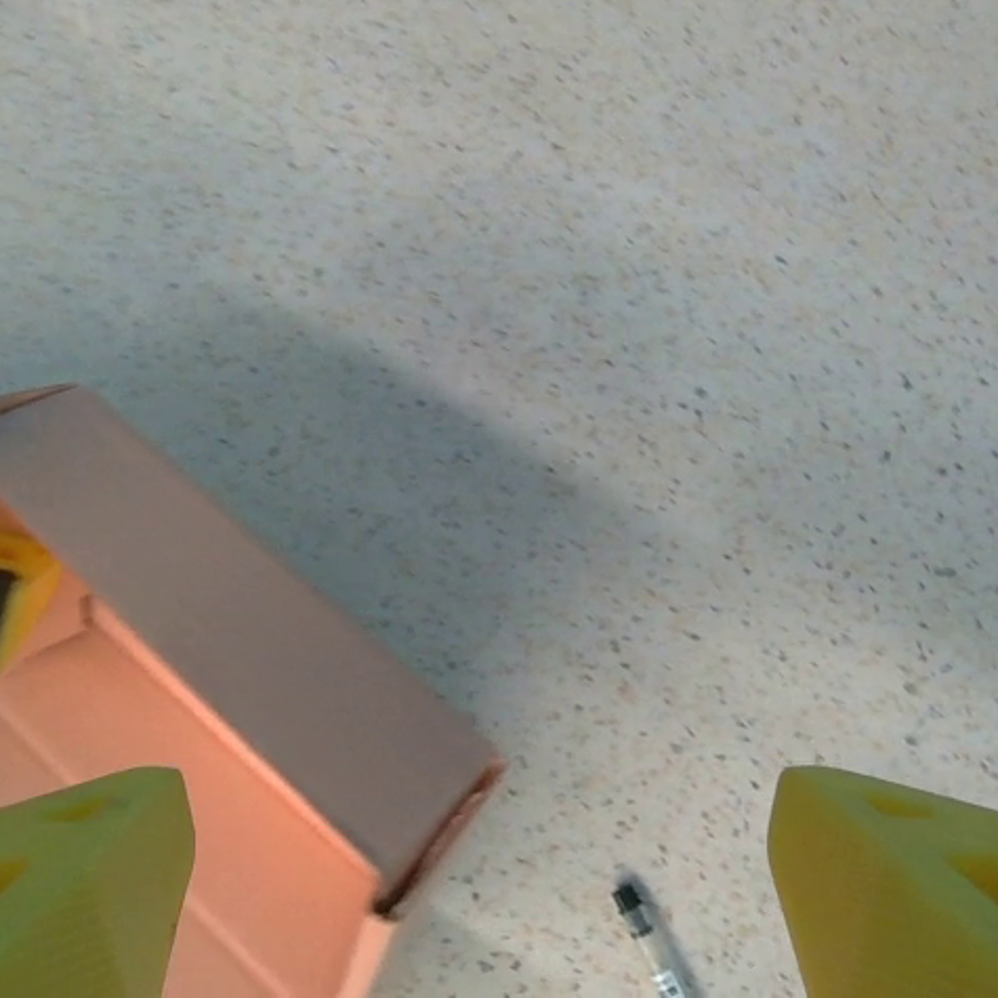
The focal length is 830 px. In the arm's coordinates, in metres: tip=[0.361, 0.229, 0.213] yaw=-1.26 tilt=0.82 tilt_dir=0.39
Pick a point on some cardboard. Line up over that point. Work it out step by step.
Cardboard: at (181, 650)
Where the gripper would land: (528, 811)
Error right in the image ≈ -0.070 m
Error up in the image ≈ 0.032 m
Image right, in the arm's axes = (cos(yaw), sin(yaw)) = (cos(-1.26), sin(-1.26)) = (0.306, -0.952)
Image up, in the arm's axes = (-sin(yaw), cos(yaw)) = (0.952, 0.306)
Move = error right × image right + error up × image up = -0.070 × (0.306, -0.952) + 0.032 × (0.952, 0.306) = (0.009, 0.076) m
Target = tip + move = (0.361, 0.229) + (0.009, 0.076) = (0.370, 0.305) m
Distance to move = √(0.009² + 0.076²) = 0.077 m
Already lined up (within 0.02 m)? 0.077 ≥ 0.02, so no
